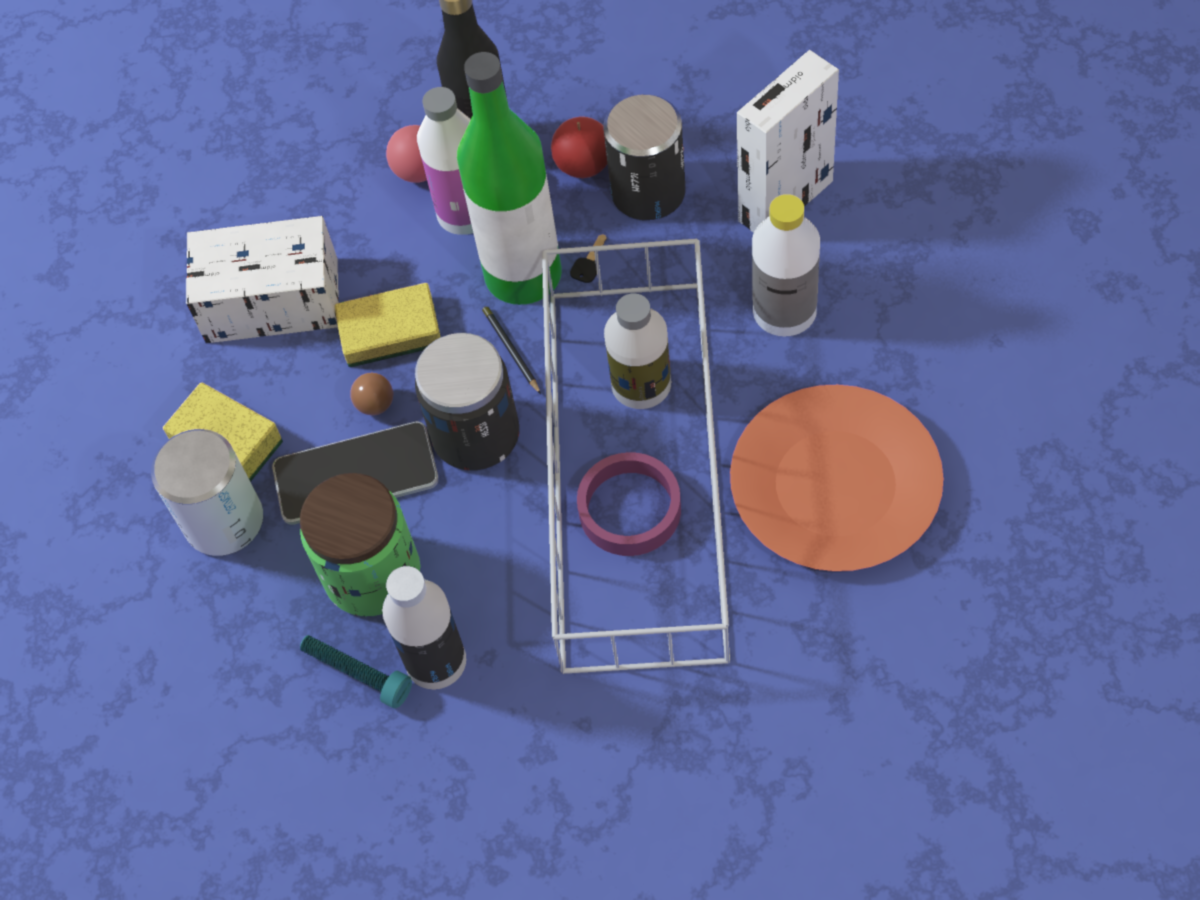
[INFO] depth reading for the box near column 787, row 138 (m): 1.7
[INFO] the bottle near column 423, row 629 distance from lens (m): 1.5
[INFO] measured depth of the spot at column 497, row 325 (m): 1.8
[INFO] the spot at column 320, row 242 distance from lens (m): 1.7
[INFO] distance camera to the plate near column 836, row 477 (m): 1.7
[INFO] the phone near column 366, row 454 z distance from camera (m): 1.7
